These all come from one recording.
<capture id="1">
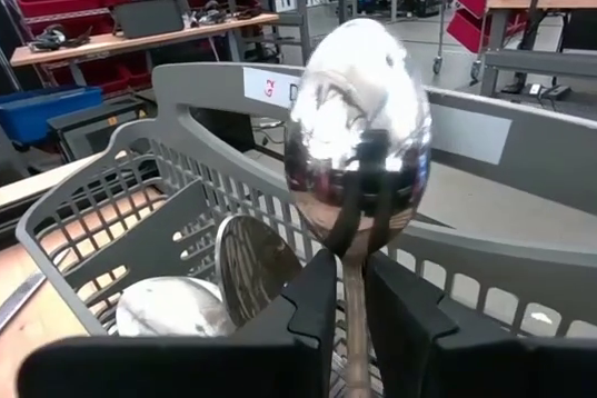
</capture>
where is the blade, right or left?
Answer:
left
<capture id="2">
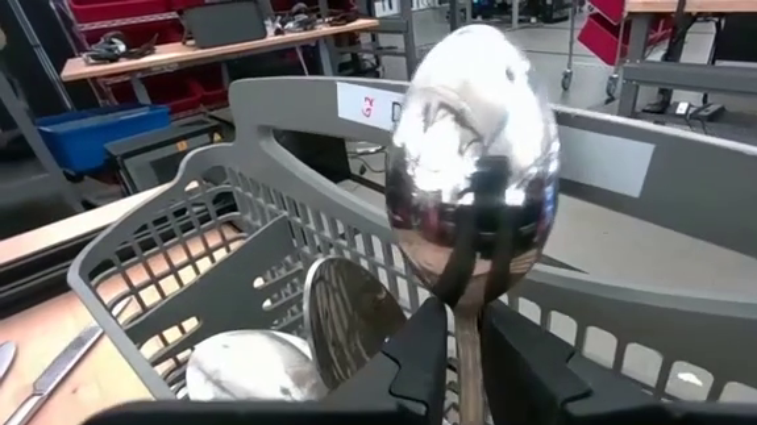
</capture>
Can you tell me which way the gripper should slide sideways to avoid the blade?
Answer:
right
